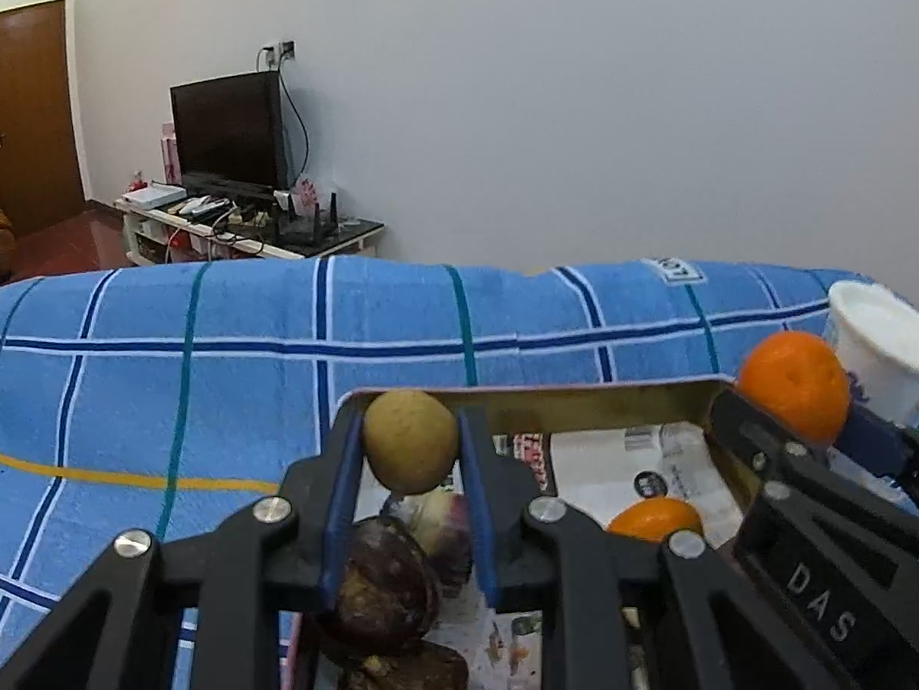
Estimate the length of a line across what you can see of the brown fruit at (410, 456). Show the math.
True size ≈ 2.6 cm
Edges: (410, 390), (410, 494)
Size in the image = 494 - 390 = 104 px
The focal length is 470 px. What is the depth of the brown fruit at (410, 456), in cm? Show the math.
Distance from the camera = focal length · true size / size in the image = 470 · 2.6 / 104 = 11.8 cm
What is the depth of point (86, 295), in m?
0.26
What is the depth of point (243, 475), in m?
0.20
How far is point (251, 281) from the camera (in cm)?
26.2
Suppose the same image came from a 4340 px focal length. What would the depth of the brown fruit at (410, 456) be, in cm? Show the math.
Distance from the camera = focal length · true size / size in the image = 4340 · 2.6 / 104 = 108.5 cm
